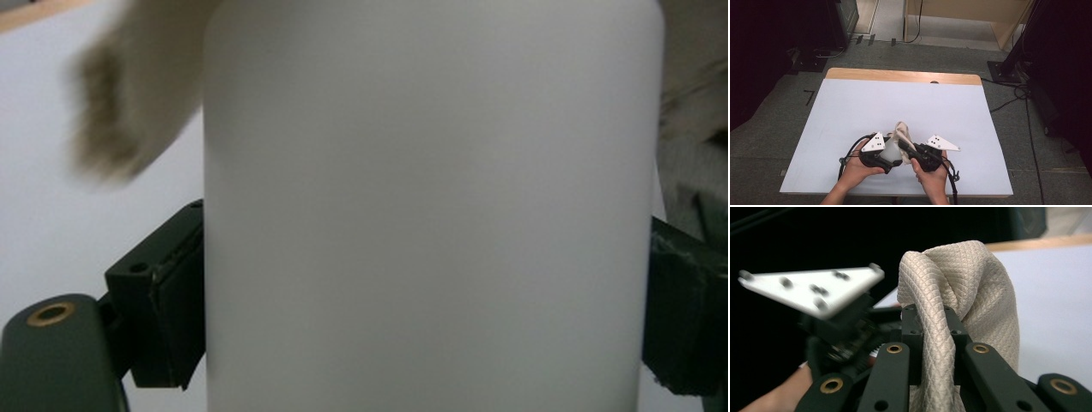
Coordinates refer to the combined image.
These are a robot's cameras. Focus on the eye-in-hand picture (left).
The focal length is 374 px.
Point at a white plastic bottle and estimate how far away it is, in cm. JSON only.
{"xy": [430, 213], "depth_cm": 5.7}
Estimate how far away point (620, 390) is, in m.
0.064
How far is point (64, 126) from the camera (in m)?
0.238
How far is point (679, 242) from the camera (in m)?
0.073
